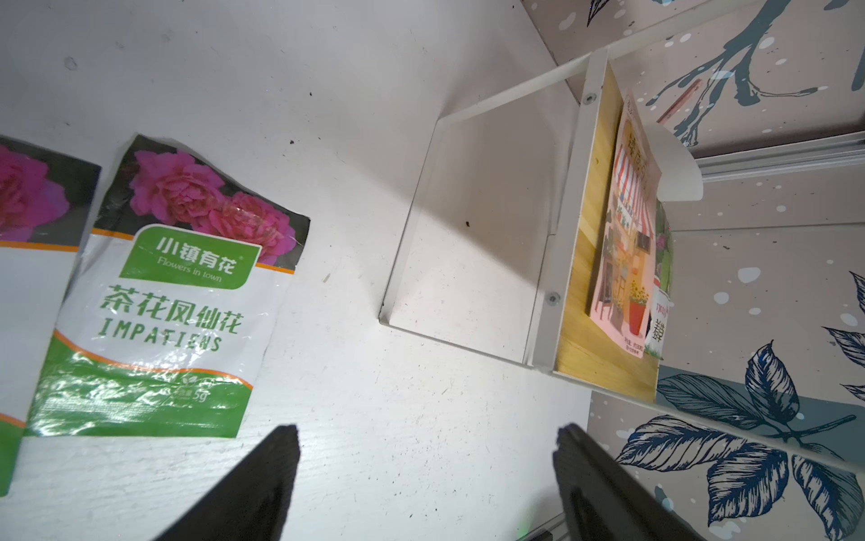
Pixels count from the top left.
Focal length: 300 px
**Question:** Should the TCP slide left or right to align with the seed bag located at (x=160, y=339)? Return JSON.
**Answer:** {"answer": "left"}

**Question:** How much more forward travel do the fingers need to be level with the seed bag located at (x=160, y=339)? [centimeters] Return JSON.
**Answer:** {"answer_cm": 7.3}

